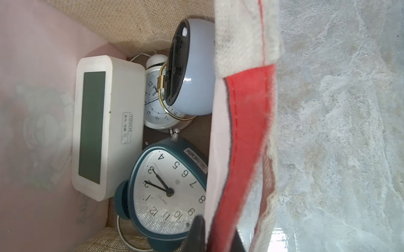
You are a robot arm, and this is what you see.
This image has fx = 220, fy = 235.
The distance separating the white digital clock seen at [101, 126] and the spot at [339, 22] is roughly 35.4 cm.
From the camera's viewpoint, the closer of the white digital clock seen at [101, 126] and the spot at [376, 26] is the white digital clock seen at [101, 126].
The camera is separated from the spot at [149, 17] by 20.6 cm.
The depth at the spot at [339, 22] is 30.4 cm.
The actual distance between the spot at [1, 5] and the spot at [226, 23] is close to 17.7 cm.
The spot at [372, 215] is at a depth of 29.0 cm.
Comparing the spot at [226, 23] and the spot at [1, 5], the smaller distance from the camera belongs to the spot at [226, 23].
